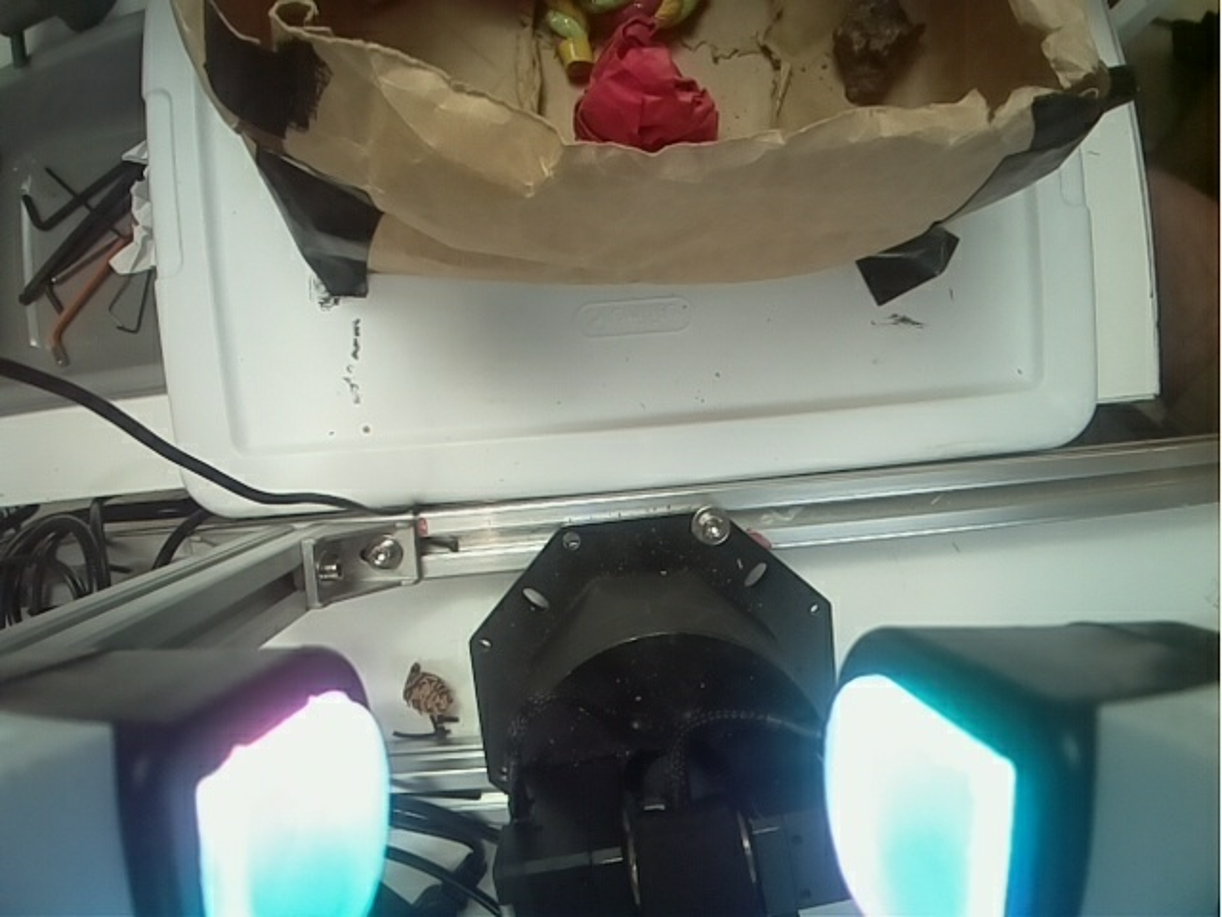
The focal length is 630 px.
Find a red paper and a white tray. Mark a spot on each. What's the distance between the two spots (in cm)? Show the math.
Red paper: at (646, 96), depth ~ 22.7 cm
White tray: at (669, 383), depth ~ 28.2 cm
Offset in the image plane ~ 10.0 cm
Depth offset = 28.2 - 22.7 = 5.5 cm
Total distance = sqrt(offset in the image plane**2 + depth offset**2) = sqrt(10.0**2 + 5.5**2) = 11.4 cm
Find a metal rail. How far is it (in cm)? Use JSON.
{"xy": [957, 497], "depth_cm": 27.5}
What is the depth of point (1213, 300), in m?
0.27
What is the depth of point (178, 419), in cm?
30.2
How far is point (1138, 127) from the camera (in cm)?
26.0
